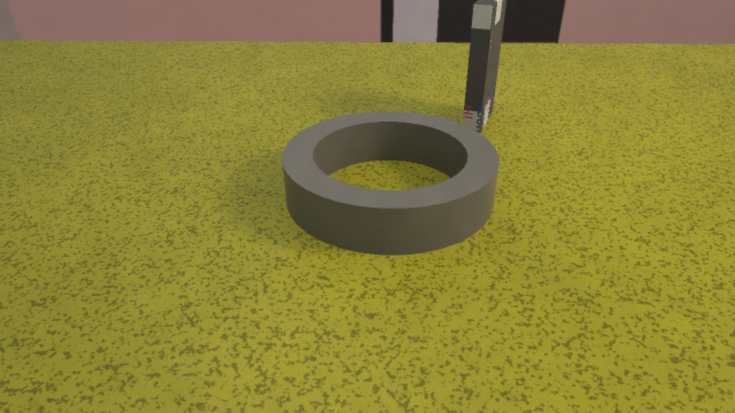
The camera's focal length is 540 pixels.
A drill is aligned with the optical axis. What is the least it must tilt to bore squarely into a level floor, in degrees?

58

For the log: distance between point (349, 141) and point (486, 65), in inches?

4

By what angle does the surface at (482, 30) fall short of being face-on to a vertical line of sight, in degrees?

90

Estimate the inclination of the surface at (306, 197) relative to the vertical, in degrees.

0

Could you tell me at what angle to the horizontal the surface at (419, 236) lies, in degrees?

90

